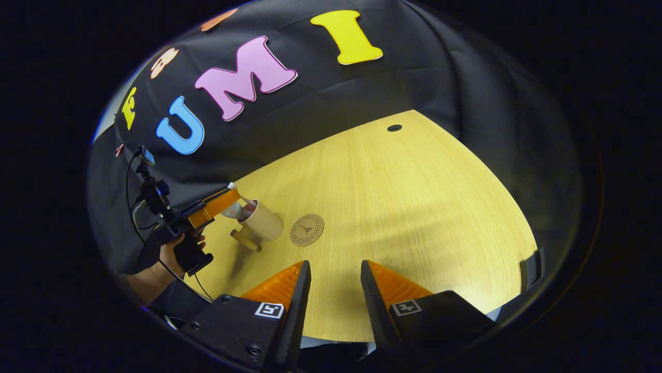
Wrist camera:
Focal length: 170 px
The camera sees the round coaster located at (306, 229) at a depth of 0.379 m.
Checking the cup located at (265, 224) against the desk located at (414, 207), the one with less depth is the desk.
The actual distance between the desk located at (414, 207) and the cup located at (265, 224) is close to 0.334 m.
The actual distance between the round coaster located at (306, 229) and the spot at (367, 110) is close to 0.591 m.
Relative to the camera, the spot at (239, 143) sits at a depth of 0.670 m.
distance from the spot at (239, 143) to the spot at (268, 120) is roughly 0.197 m
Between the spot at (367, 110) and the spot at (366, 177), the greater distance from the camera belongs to the spot at (367, 110).
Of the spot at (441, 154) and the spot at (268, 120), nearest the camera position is the spot at (441, 154).
